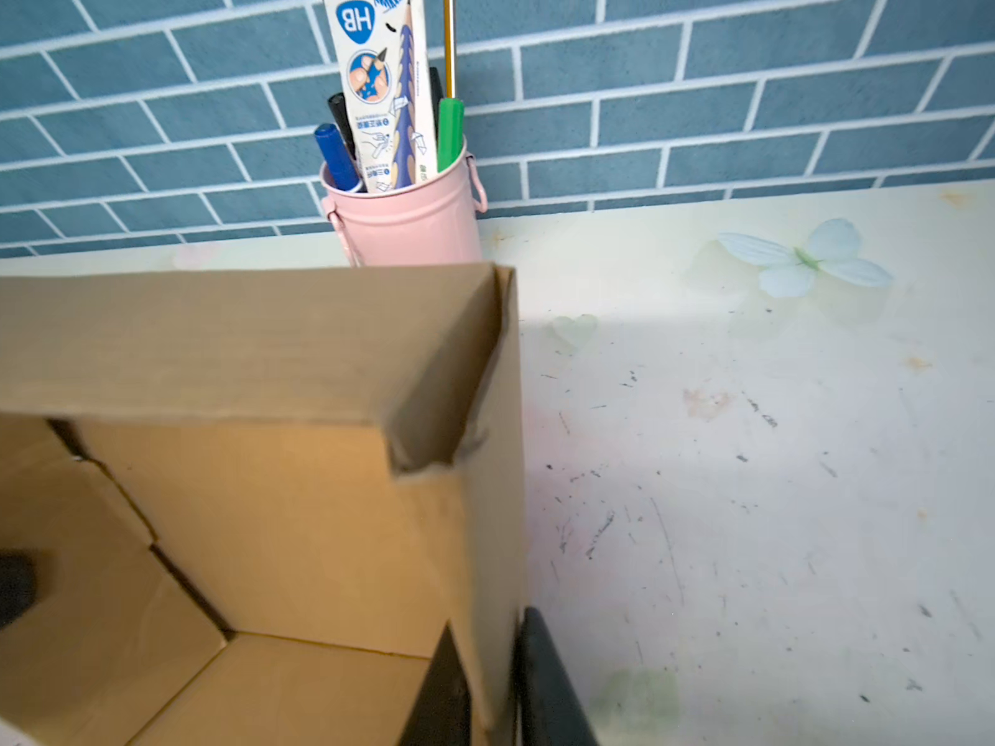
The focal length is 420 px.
how far ahead of the gripper tips is the pink pen bucket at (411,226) along its axis
A) 29.6 in
B) 8.4 in
C) 4.4 in
D) 15.7 in
Answer:
B) 8.4 in
In this image, is the paper box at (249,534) less than 2 in from the tips of the fingers?
A) Yes
B) No
Answer:
B) No
Depth estimate for the pencil pack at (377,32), please.
A) 5.0 in
B) 15.2 in
C) 2.8 in
D) 8.7 in
Answer:
D) 8.7 in
